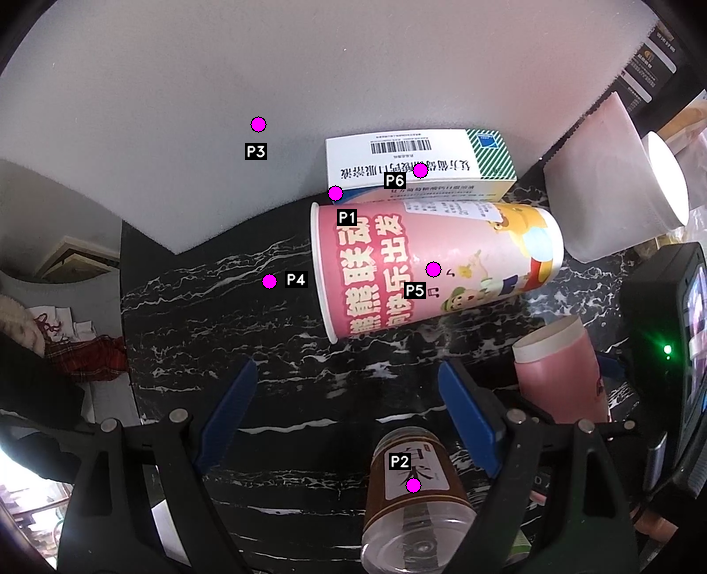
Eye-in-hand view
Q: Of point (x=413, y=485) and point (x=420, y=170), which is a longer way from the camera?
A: Point (x=420, y=170).
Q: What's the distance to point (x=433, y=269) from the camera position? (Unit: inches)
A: Approx. 5.4 in.
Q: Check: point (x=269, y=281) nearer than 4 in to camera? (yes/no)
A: No.
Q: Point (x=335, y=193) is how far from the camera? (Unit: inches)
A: Approx. 6.2 in.
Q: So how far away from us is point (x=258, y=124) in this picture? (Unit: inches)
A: Approx. 5.1 in.
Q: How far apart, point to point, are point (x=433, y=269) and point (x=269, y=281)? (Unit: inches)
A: Approx. 5.7 in.
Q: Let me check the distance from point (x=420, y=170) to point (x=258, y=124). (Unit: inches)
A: Approx. 3.9 in.
